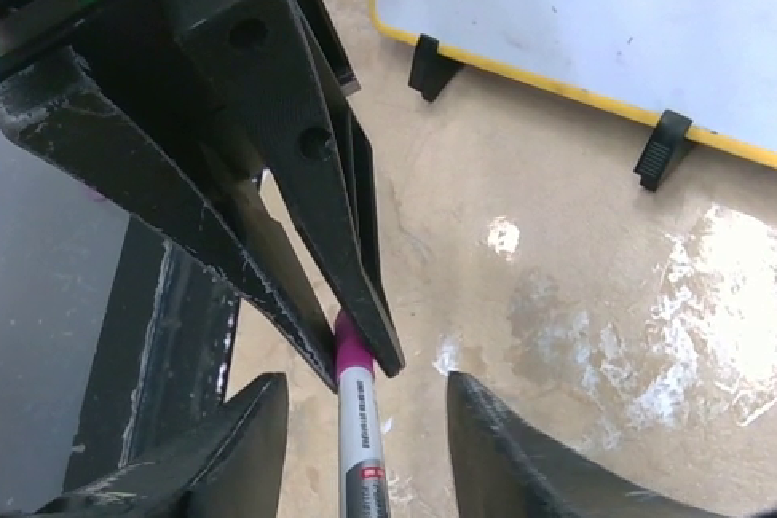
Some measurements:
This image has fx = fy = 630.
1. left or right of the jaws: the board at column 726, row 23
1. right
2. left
1
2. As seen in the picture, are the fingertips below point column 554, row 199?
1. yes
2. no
1
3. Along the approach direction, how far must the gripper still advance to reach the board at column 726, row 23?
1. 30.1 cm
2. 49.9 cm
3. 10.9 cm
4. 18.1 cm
4
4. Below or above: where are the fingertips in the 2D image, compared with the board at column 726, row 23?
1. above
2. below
2
